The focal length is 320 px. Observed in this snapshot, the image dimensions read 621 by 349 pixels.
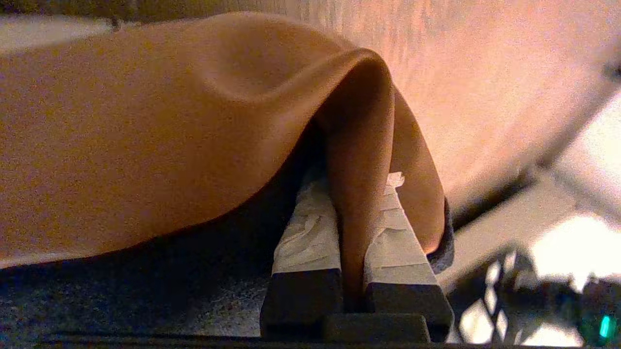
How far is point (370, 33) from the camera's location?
1.815 ft

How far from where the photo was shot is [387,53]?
0.596 metres
